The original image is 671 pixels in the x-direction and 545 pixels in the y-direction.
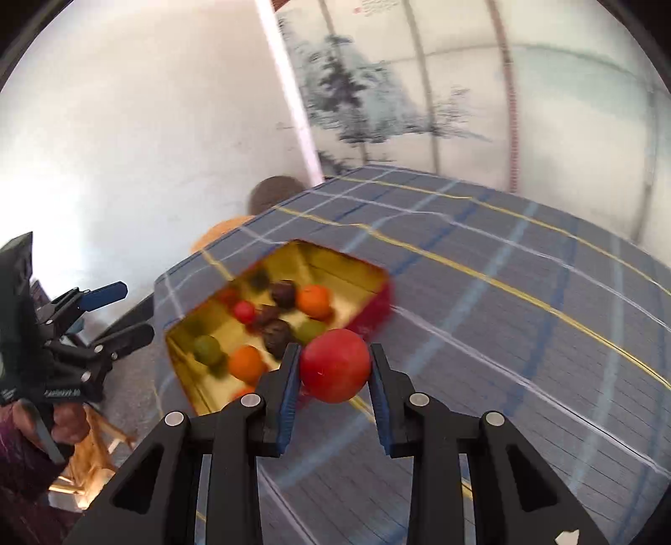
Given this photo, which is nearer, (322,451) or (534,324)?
(322,451)

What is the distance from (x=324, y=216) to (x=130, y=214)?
1.52 metres

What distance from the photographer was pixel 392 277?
33.6 centimetres

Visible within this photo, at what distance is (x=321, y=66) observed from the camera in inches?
45.09

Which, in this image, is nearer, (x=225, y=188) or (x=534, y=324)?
(x=534, y=324)

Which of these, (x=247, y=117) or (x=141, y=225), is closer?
(x=141, y=225)

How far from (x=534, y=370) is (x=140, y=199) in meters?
1.90

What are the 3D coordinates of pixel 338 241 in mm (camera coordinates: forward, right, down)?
(432, 8, -74)

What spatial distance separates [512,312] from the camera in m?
0.24

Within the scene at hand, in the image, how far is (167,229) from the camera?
4.771ft

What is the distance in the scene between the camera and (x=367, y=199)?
55.3 cm

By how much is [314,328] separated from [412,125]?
121.8cm

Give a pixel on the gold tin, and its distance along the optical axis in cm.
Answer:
(352, 262), 30.5 cm

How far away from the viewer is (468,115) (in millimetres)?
727

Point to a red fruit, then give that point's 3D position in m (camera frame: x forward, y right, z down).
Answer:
(336, 366), at (0.099, 0.001, 0.032)

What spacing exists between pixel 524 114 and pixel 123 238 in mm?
2144

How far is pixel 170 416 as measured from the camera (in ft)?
0.21

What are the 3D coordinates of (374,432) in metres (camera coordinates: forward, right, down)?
(0.191, 0.034, 0.123)

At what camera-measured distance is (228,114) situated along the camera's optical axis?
53.03 inches
